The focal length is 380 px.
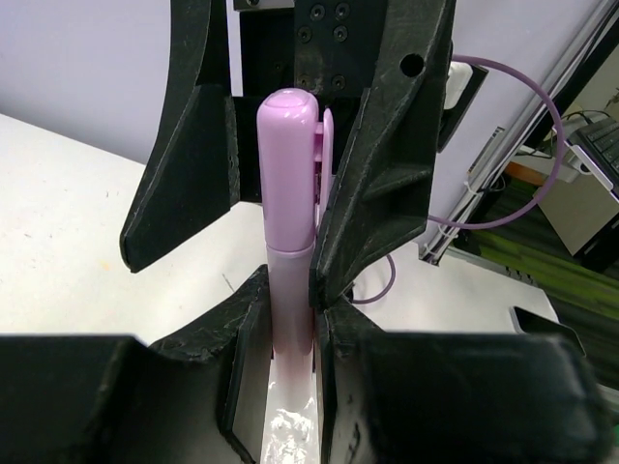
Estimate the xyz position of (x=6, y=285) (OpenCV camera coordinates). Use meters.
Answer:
(-0.394, 0.065, 0.488)

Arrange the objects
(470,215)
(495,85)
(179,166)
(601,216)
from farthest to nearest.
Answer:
1. (601,216)
2. (470,215)
3. (495,85)
4. (179,166)

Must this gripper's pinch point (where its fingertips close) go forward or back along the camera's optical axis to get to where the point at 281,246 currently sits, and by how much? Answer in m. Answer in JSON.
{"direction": "back", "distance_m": 0.041}

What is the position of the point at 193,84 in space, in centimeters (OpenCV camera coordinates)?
(-4.3, -5.7, 14.2)

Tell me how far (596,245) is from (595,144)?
9.697 ft

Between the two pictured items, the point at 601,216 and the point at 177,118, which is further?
the point at 601,216

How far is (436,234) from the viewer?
0.801 meters

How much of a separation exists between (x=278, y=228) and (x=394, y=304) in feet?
2.057

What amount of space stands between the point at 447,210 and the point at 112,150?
2.367 feet

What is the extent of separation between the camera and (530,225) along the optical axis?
3236mm

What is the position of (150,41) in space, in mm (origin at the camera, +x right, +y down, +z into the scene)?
(-282, -345, 667)

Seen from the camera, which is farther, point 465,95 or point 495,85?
point 495,85

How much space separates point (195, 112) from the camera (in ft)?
0.462

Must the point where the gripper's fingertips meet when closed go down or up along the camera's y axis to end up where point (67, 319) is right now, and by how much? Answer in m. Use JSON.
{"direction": "down", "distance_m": 0.091}

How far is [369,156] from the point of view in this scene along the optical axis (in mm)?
112

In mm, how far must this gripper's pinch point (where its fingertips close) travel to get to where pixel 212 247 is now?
533

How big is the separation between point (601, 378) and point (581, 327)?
1.237 ft

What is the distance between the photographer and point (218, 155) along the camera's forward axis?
160 mm

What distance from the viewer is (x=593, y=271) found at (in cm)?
297.2

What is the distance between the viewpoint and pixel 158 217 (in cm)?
12.8

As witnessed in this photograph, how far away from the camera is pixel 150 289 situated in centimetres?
55.5

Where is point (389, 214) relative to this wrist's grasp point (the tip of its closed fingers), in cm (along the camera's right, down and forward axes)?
(3.8, -2.5, 0.4)

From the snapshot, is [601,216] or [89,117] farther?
[601,216]

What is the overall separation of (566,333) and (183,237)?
88.0cm

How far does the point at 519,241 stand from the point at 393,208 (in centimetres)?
322.8

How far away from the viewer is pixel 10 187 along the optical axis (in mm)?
614

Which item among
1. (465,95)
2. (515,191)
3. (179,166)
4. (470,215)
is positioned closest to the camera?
(179,166)
